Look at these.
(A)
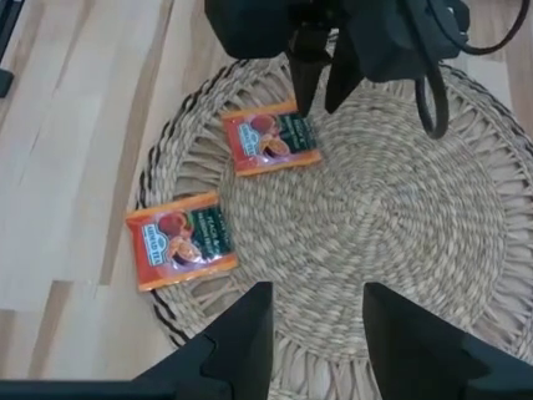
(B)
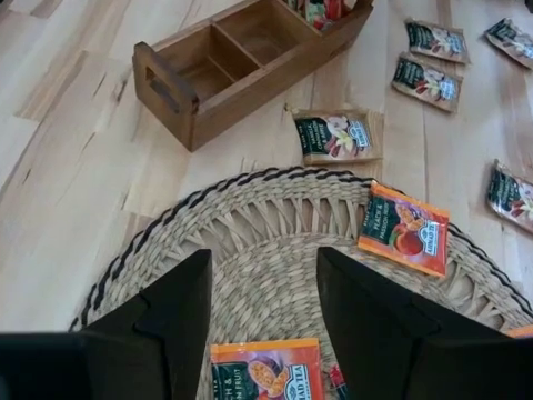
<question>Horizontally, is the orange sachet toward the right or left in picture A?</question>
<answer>left</answer>
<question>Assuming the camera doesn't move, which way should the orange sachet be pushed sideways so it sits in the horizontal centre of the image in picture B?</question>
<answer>left</answer>
